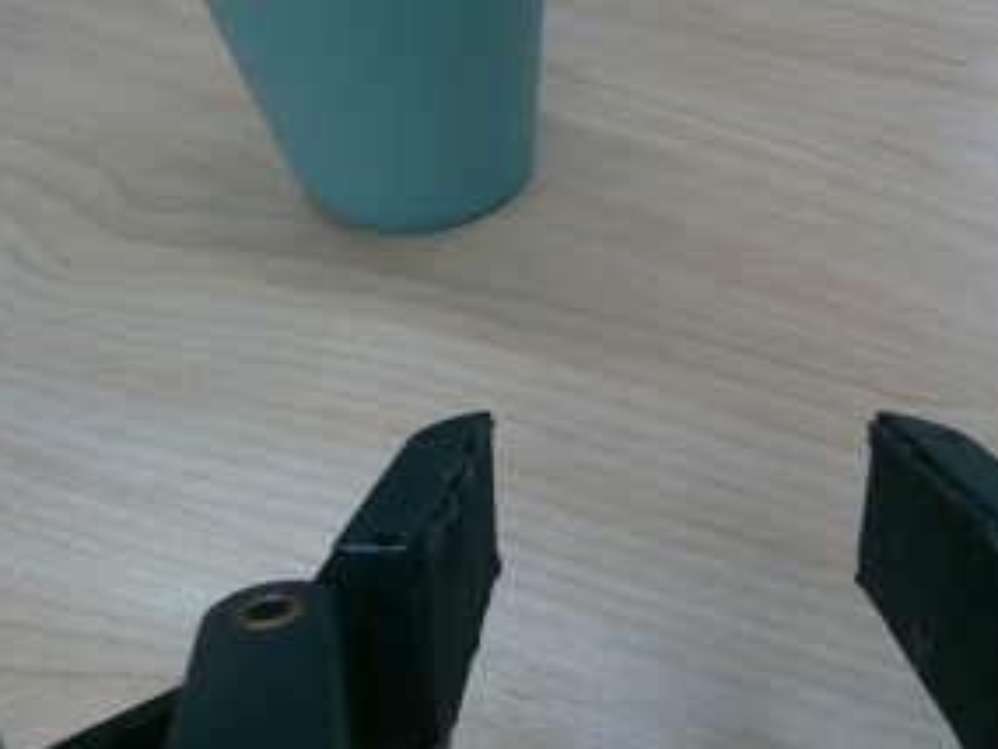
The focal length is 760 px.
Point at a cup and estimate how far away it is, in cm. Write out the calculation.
Location: (383, 106)
Edge pixels: (264, 117), (537, 117)
Size in pixels = 537 - 264 = 273 px
Physical size ≈ 6.7 cm
Distance = focal length · physical size / size in pixels = 760 · 6.7 / 273 = 18.7 cm
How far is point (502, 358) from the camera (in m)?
0.183
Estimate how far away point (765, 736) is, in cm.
13.7
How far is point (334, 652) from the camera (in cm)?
6.1
